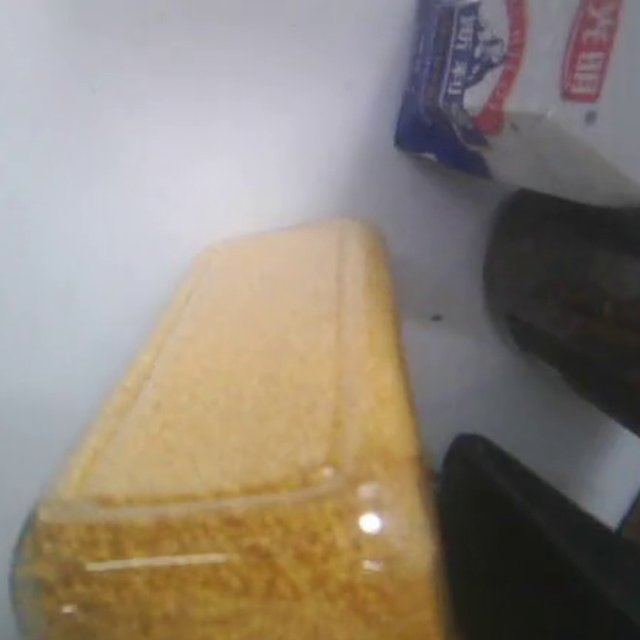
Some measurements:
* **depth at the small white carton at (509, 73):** 145 mm
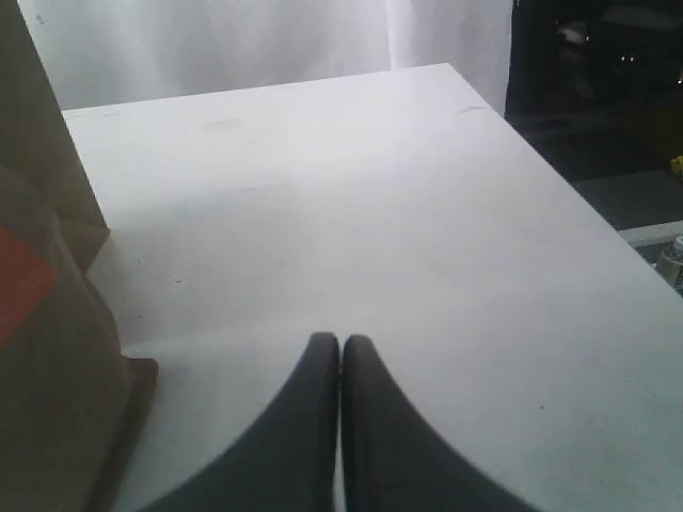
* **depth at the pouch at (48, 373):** 231 mm
